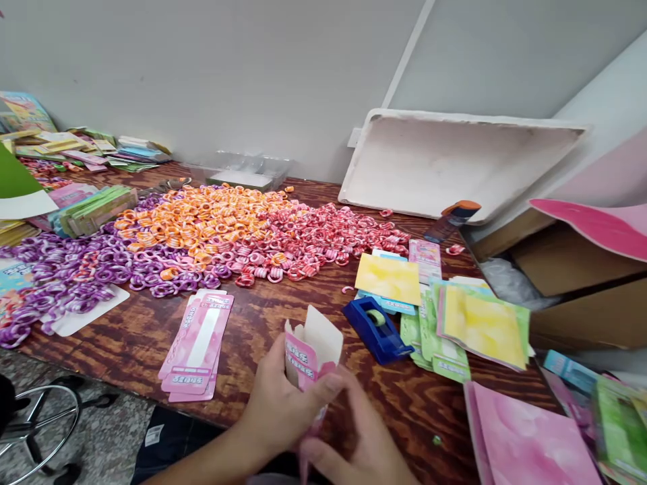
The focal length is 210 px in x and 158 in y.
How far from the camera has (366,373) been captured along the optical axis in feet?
1.426

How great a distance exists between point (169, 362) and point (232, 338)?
12.5cm

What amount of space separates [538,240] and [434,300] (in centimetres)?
47.1

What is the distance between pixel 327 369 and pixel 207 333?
335mm

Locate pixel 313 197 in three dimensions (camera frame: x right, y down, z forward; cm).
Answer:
(-5.7, -28.5, 103.4)

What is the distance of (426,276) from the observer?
2.229 ft

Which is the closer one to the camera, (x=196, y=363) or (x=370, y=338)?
(x=196, y=363)

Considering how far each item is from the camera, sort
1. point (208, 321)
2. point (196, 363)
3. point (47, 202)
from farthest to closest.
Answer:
point (47, 202)
point (208, 321)
point (196, 363)

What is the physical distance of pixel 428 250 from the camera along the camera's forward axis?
0.824 m

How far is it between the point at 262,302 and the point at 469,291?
1.787 feet

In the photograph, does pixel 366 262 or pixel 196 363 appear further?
pixel 366 262

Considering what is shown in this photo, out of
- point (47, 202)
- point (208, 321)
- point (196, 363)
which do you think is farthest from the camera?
point (47, 202)

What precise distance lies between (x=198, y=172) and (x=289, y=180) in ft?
1.523

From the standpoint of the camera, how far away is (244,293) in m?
0.515

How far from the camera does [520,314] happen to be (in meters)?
0.619

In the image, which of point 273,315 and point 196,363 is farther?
point 273,315

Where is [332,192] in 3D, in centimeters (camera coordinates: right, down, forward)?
(3.4, -33.4, 112.1)

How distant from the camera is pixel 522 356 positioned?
509 mm

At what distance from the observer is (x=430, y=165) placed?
3.278 ft

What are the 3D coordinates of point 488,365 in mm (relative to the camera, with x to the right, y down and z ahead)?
(335, 344, 531)

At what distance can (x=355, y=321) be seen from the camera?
50.7 cm

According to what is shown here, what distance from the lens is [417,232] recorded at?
931 millimetres

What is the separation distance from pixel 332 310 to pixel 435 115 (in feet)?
2.678
